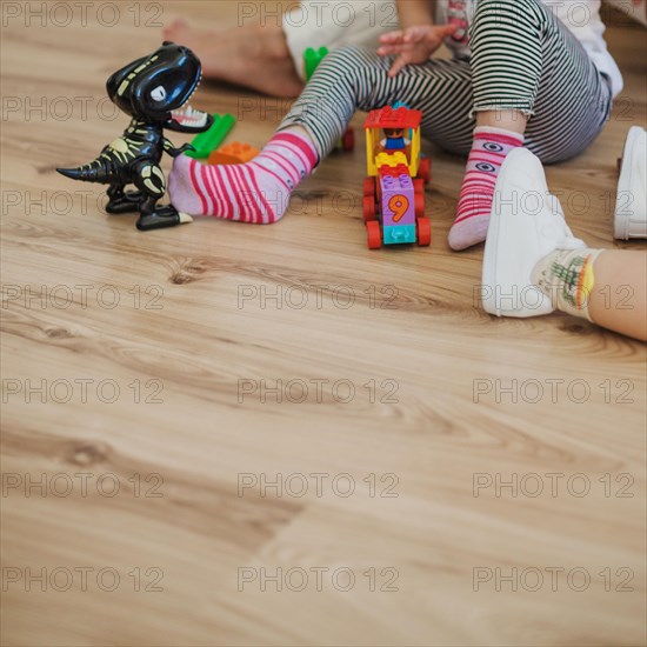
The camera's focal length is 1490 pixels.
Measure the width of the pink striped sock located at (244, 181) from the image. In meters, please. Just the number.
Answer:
0.05
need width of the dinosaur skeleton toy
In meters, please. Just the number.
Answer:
0.09
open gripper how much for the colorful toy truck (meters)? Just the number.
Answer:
0.06
